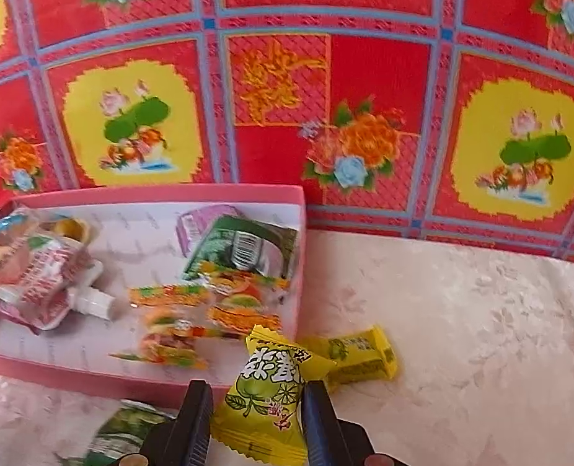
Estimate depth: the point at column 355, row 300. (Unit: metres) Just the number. 0.234
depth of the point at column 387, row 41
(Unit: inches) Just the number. 8.4
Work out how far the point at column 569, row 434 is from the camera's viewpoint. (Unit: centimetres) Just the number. 14.1
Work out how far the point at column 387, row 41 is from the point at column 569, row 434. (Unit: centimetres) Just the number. 24.9
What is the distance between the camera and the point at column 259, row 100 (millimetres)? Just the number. 248
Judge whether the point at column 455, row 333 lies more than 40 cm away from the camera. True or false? False
